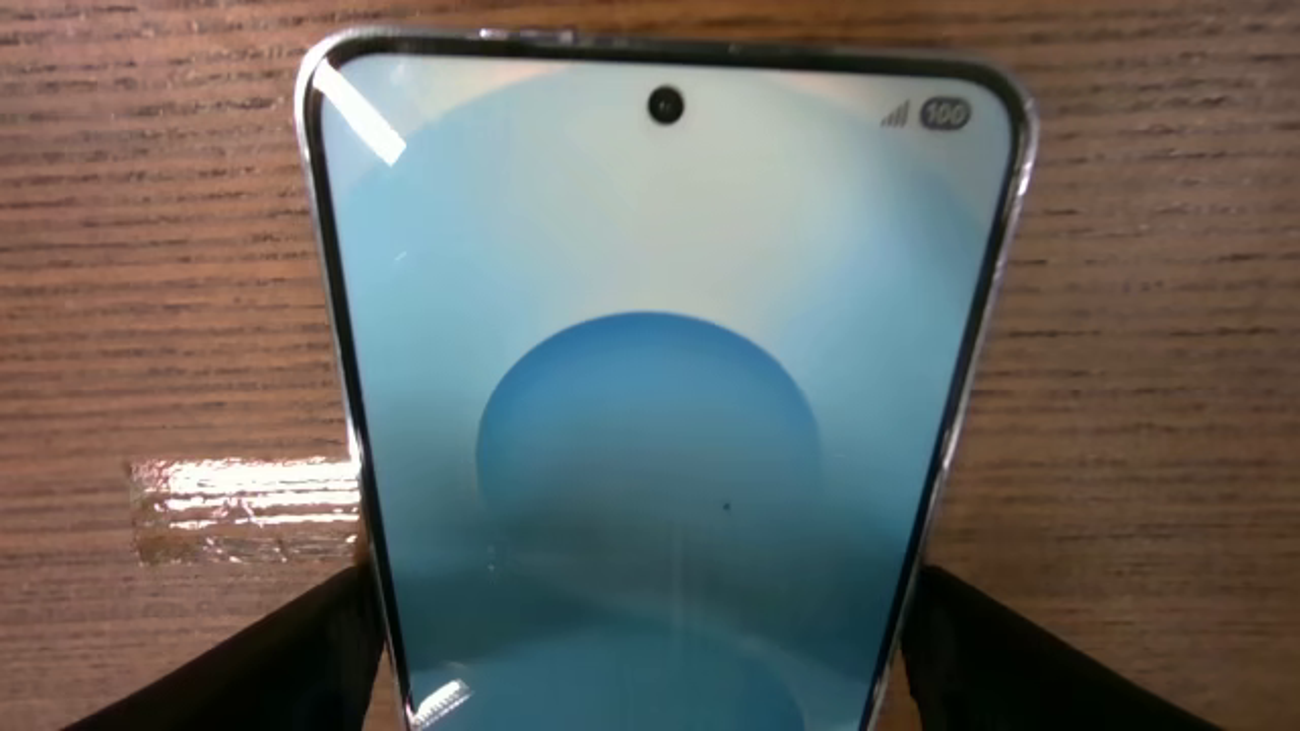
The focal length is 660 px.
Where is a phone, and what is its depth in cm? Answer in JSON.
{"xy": [665, 234], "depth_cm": 7.0}
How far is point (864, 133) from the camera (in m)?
0.067
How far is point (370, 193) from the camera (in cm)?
6.9
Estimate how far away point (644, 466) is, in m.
0.082
